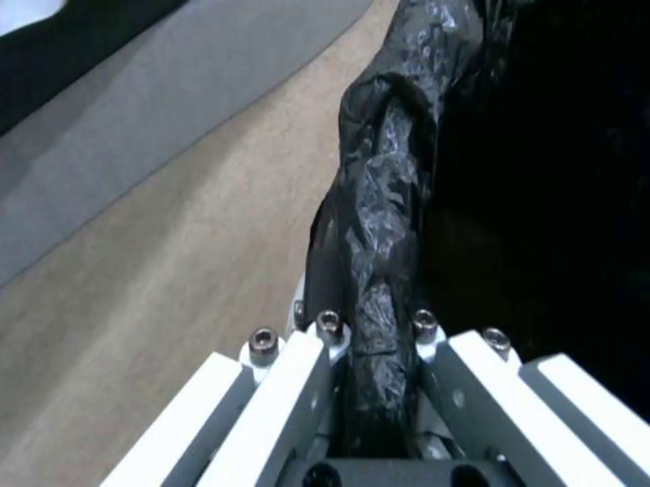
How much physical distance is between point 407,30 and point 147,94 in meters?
0.43

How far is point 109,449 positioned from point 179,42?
15.32 inches

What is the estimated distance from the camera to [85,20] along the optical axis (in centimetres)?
31.4

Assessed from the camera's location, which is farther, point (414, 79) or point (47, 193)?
point (47, 193)

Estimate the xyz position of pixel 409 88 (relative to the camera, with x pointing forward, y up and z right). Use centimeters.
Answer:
(12.4, 4.4, 3.2)

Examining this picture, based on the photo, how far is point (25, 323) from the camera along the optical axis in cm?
41.2

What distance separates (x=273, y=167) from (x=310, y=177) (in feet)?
0.21

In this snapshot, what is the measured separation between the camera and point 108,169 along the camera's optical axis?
1.499 feet

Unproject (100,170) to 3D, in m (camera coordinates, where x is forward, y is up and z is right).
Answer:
(0.448, 0.075, -0.307)

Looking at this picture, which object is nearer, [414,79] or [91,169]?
[414,79]

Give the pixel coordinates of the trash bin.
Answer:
[380,222]

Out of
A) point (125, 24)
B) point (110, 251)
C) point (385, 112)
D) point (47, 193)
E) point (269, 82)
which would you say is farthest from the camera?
point (269, 82)

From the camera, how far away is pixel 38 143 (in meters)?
0.36

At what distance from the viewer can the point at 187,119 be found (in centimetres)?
52.7

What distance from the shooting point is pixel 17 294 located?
42.5 cm

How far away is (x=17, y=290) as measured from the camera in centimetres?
42.7

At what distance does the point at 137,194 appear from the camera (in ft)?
1.68

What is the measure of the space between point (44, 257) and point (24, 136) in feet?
0.51
